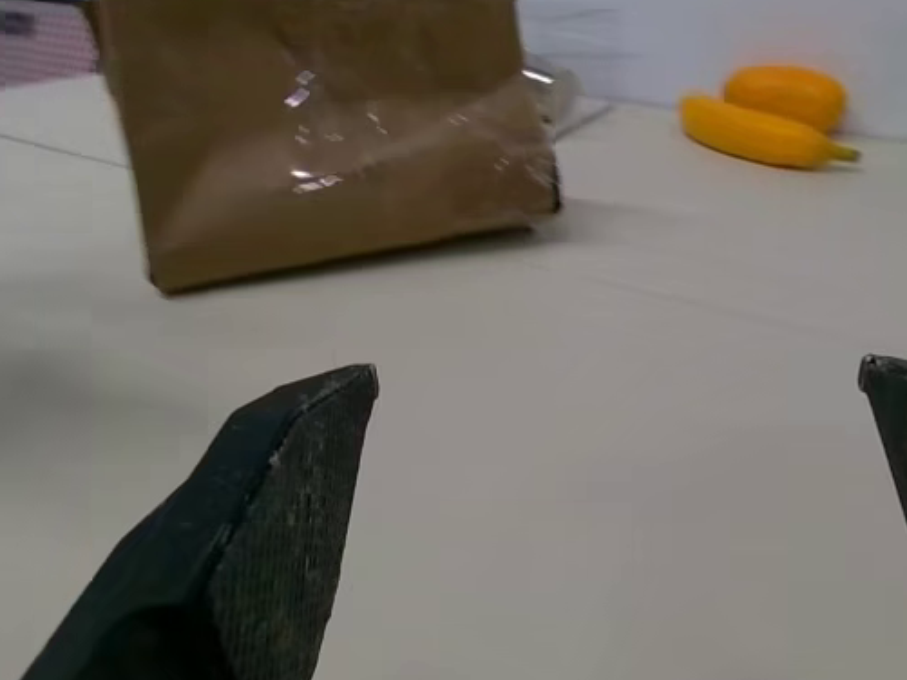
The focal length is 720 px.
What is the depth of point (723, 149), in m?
0.584
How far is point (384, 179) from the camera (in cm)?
36.2
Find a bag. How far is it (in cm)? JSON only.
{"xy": [323, 120], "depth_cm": 35.8}
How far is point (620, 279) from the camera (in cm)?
37.6
